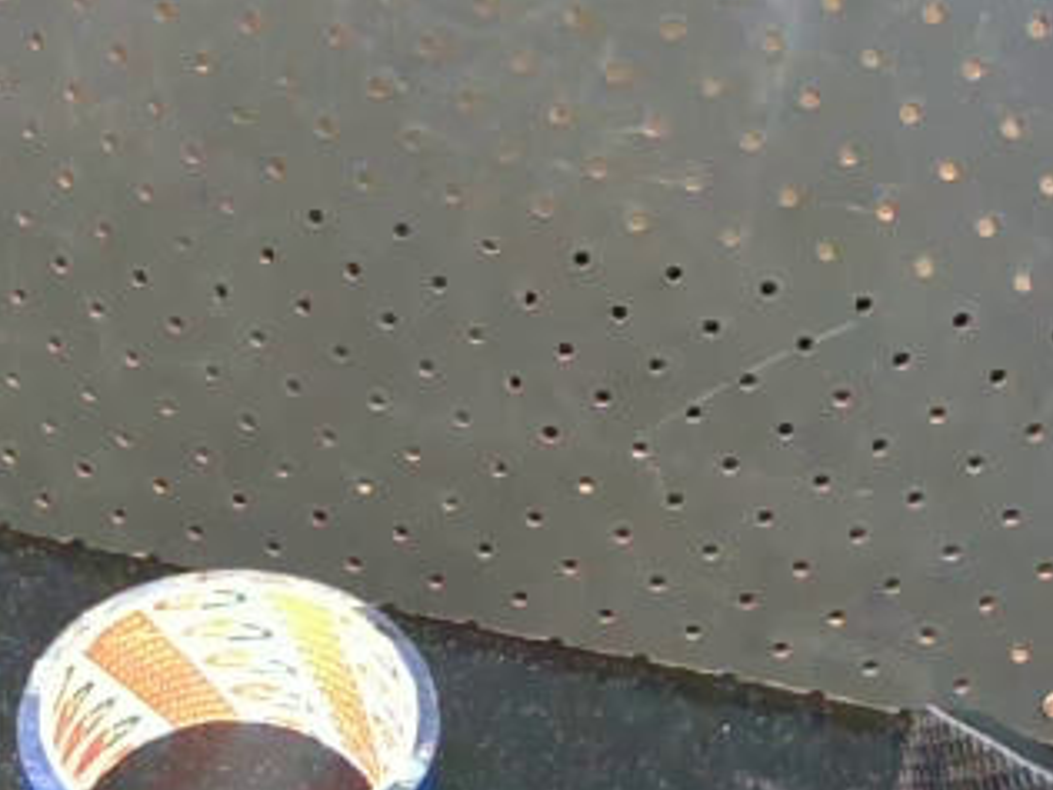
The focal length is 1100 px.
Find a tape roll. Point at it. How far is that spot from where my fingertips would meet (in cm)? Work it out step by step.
Where the fingertips would meet: at (390, 729), depth ≈ 9.9 cm
Tape roll: at (211, 648), depth ≈ 28.0 cm
Ahead = object depth - fingertip depth = 28.0 - 9.9 = 18.1 cm
Right of the fingertips ≈ -4.5 cm
Down from the fingertips ≈ 3.5 cm
Distance = √(ahead² + right² + down²) = √(18.1² + (-4.5)² + 3.5²) = 19.0 cm
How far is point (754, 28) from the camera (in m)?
0.29
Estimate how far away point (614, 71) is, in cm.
29.9
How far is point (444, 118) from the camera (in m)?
0.31
